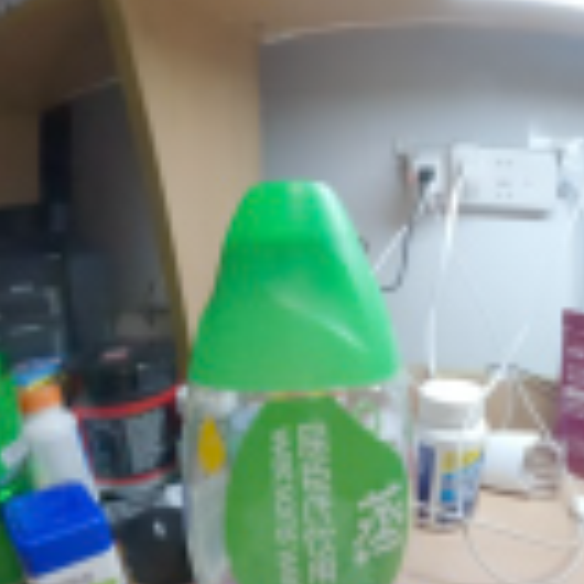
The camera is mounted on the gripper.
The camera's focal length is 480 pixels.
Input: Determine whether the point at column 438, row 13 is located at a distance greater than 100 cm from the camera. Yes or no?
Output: No
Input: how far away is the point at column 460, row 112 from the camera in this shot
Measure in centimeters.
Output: Approximately 56.0 cm
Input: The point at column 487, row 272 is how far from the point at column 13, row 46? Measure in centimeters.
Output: Approximately 60.3 cm
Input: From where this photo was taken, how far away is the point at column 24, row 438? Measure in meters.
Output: Approximately 0.278 m
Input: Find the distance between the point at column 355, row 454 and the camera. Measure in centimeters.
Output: Approximately 8.1 cm
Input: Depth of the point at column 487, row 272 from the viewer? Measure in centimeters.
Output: Approximately 56.9 cm
